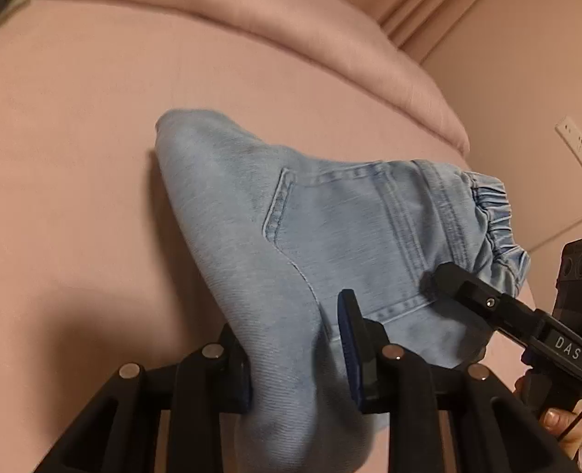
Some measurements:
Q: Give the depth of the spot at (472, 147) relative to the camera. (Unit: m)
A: roughly 1.021 meters
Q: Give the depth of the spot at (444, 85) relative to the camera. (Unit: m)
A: roughly 1.128 meters
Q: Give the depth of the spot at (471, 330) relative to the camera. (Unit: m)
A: roughly 0.153 meters
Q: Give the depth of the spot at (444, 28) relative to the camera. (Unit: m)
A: roughly 1.041 meters
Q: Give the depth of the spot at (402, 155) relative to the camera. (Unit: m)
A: roughly 0.431 meters
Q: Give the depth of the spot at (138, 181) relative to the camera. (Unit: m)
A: roughly 0.157 meters
